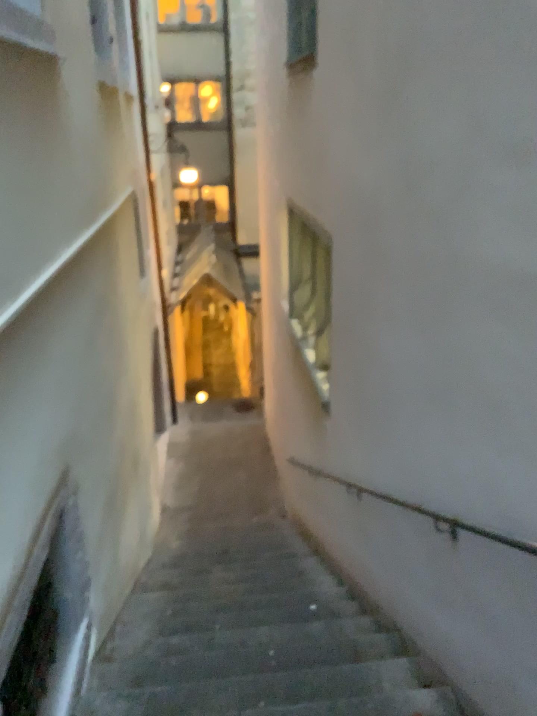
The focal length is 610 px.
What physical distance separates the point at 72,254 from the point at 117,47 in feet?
9.11

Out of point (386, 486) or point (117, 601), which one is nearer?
point (386, 486)

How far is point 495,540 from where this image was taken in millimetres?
2049

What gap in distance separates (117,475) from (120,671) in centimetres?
131

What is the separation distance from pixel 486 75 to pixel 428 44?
55cm

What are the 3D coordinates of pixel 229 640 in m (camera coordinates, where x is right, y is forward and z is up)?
(-0.21, 3.41, -1.63)

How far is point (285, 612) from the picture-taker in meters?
3.83

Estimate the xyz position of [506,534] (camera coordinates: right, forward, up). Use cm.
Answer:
(77, 196, -59)

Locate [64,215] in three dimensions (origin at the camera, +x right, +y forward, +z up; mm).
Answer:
(-1014, 3031, 673)

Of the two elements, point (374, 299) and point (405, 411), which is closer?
point (405, 411)

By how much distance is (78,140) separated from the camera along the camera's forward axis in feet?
11.2

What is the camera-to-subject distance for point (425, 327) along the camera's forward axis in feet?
8.50

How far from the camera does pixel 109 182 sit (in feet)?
14.3

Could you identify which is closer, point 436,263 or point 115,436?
point 436,263

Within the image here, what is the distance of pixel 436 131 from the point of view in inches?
90.4

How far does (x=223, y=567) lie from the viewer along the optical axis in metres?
4.98

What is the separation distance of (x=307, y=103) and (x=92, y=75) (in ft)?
5.18

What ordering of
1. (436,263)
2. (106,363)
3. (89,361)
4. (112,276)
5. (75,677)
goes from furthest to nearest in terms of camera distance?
(112,276) → (106,363) → (89,361) → (75,677) → (436,263)

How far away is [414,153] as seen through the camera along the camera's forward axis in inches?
101

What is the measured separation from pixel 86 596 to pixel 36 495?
1.00m

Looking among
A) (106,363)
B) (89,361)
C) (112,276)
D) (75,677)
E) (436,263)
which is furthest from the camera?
(112,276)

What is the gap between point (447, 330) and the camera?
2.35m

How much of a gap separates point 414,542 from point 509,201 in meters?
1.77
